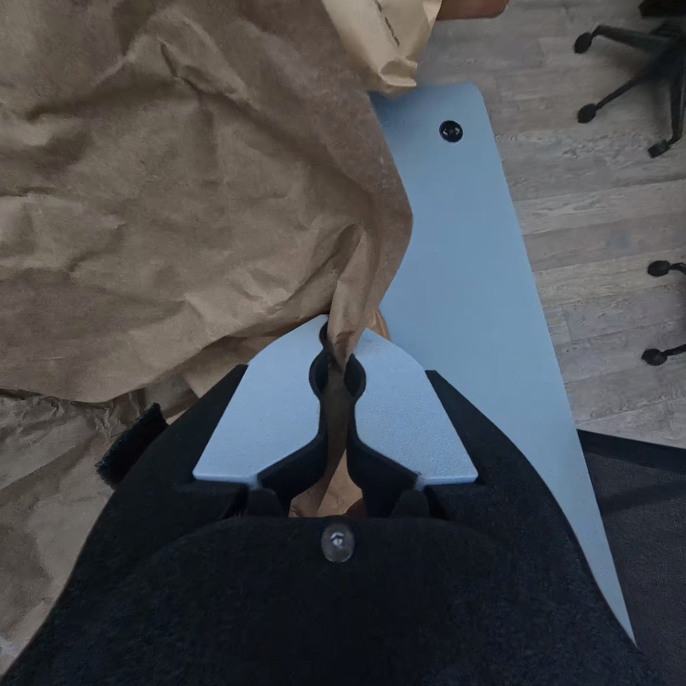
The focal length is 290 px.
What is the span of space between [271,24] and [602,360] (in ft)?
5.340

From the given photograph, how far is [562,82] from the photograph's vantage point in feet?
4.583

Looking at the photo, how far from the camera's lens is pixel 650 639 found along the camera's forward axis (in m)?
0.383

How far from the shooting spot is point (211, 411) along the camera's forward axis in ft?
0.255

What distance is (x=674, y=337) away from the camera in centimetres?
128.1

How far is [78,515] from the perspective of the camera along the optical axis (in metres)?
0.283

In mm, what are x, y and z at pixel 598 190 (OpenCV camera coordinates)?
(1188, -707, 1339)

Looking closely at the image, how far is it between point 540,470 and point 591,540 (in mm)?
105

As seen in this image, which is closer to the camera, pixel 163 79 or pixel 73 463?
pixel 163 79

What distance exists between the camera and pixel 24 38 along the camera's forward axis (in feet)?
0.225

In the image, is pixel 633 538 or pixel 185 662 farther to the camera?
pixel 633 538

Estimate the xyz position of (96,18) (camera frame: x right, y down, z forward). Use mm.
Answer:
(-59, -78, 69)

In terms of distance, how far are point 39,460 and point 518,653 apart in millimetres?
380

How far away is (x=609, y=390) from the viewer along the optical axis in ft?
3.995

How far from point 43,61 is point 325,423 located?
11.7 centimetres

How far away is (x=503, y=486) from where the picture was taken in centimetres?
6.2

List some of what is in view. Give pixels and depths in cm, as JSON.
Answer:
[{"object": "table", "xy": [456, 222], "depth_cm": 39.5}, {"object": "round black fitting", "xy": [451, 131], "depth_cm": 41.2}]

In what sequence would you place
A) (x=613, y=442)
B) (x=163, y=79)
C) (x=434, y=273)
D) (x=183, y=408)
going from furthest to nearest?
(x=613, y=442), (x=434, y=273), (x=183, y=408), (x=163, y=79)
